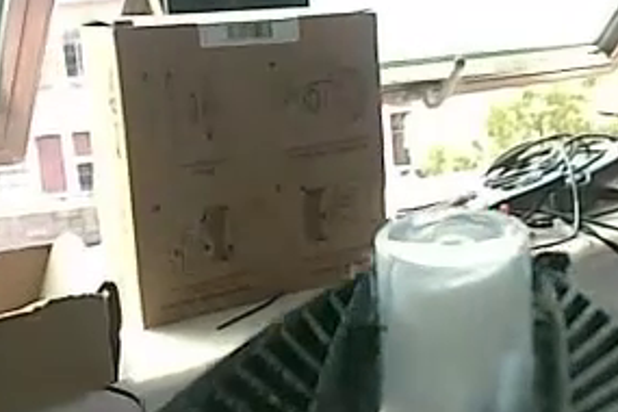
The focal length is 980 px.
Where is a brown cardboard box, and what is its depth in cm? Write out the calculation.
Pixel: (237, 139)
Edges: (228, 13), (249, 299)
Span in the image = sqrt((249 - 228)^2 + (299 - 13)^2) = 287 px
True span ≈ 17.9 cm
Depth = focal length * true span / span in the image = 980 * 17.9 / 287 = 61.1 cm
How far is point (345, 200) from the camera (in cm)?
65.7
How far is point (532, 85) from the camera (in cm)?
143.5
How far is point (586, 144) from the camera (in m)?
0.865
